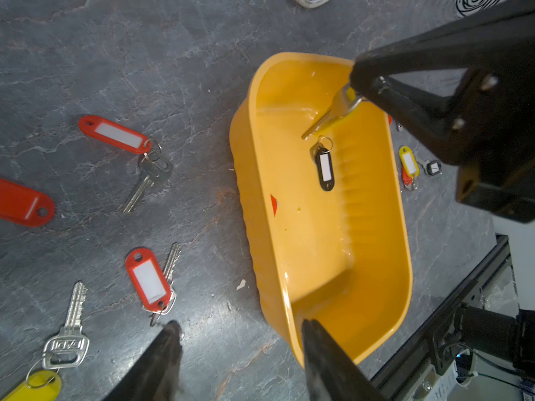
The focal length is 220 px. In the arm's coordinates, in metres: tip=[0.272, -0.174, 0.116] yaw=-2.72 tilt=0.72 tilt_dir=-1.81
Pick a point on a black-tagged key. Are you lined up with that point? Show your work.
Black-tagged key: pixel (325, 170)
Where the gripper would land if lowered straight down: (181, 274)
Error right in the picture ≈ 0.166 m
Error up in the picture ≈ 0.097 m
Picture right, in the arm's axes = (cos(yaw), sin(yaw)) = (cos(-2.72), sin(-2.72)) = (-0.912, -0.409)
Picture up, in the arm's axes = (-sin(yaw), cos(yaw)) = (0.409, -0.912)
Move = error right × picture right + error up × picture up = 0.166 × (-0.912, -0.409) + 0.097 × (0.409, -0.912) = (-0.112, -0.156) m
Goal = tip + move = (0.272, -0.174) + (-0.112, -0.156) = (0.160, -0.330) m
Length of the move = √((-0.112)² + (-0.156)²) = 0.192 m
Lined up (within 0.02 m)? 0.192 ≥ 0.02, so no
